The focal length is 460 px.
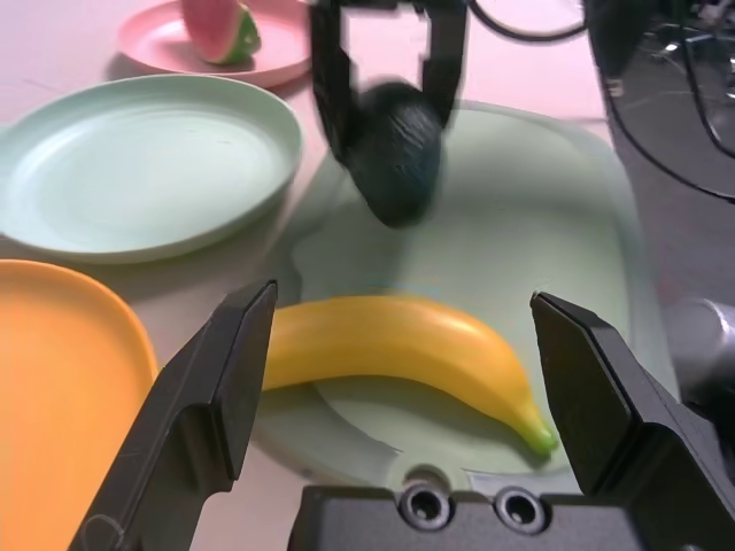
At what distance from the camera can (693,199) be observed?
1.653 m

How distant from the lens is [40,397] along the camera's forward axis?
185mm

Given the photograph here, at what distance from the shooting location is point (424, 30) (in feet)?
1.642

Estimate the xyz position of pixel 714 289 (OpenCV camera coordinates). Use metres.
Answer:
(1.049, 0.036, 1.354)

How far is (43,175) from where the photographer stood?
0.281 m

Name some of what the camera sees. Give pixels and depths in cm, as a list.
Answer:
- watermelon [221, 30]: 36.7 cm

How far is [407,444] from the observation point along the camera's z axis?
178 mm

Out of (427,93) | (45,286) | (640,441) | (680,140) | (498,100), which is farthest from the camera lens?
(680,140)

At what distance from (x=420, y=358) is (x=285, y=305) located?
0.083 meters

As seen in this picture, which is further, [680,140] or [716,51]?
[716,51]

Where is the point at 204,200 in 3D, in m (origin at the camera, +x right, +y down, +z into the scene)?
(-0.100, -0.048, 0.280)

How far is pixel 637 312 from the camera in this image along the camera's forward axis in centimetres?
23.3

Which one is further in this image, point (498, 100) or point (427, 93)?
point (498, 100)

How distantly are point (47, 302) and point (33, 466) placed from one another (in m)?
0.074

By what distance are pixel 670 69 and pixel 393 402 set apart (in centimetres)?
298.3

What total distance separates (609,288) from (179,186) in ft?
0.860

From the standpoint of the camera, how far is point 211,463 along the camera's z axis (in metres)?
0.086

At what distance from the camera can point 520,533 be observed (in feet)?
0.186
